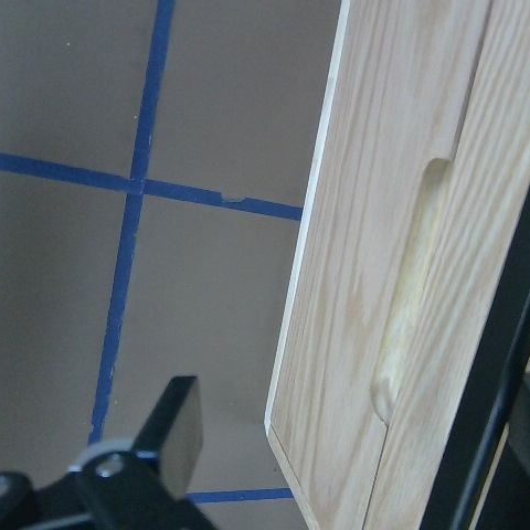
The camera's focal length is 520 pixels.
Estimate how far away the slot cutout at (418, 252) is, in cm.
23.9
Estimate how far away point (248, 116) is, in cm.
33.8
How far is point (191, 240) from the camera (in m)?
0.348
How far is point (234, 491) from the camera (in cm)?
41.9
